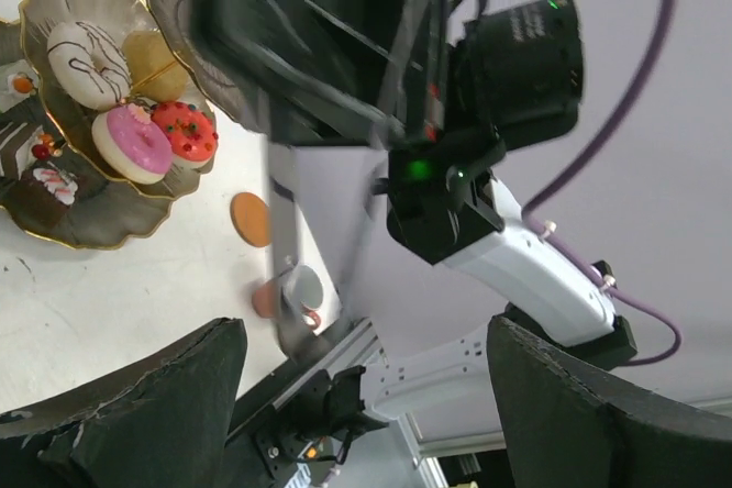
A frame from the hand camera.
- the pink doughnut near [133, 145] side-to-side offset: 0.193 m left
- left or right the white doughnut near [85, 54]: left
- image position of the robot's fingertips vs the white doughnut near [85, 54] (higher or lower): lower
